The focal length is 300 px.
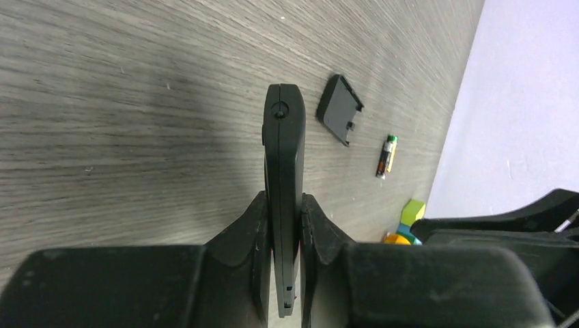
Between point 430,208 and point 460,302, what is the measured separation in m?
0.74

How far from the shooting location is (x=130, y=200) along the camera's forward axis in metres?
0.12

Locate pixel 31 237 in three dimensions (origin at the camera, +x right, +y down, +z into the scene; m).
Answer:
(-0.083, 0.023, 0.094)

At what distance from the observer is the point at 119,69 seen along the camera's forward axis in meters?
0.10

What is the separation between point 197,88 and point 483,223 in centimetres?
21.9

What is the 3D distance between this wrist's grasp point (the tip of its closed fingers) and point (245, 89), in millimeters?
60

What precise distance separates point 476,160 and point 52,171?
0.74 meters

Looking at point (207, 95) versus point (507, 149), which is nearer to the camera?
point (207, 95)

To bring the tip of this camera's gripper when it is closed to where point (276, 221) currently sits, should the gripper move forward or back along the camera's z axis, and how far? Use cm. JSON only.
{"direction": "back", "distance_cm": 4.4}

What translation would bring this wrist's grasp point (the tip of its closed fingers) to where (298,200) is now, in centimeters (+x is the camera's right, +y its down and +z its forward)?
(0.6, -0.6, -4.5)

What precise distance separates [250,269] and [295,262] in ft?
0.22

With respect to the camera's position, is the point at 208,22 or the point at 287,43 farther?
the point at 287,43

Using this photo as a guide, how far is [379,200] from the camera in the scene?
38.0cm

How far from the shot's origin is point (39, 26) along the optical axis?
0.274 feet

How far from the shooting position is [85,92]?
9.6 cm

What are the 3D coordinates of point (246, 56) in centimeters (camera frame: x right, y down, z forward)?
(-2.2, -5.4, 14.7)

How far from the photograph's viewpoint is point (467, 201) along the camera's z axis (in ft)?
2.17

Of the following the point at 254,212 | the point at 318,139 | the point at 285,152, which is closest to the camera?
the point at 285,152

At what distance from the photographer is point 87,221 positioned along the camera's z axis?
107 mm

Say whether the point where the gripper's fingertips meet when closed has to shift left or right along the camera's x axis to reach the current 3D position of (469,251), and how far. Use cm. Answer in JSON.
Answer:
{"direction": "right", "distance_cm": 2.4}

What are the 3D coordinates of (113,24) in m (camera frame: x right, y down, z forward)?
(-0.059, -0.047, 0.098)

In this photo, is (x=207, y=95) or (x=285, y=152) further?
(x=207, y=95)

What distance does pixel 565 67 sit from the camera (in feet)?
1.88

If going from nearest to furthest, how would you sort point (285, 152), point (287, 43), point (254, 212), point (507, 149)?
point (285, 152), point (254, 212), point (287, 43), point (507, 149)

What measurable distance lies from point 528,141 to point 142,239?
738 millimetres

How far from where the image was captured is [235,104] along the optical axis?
14.9 cm

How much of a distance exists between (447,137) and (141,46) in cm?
70.9
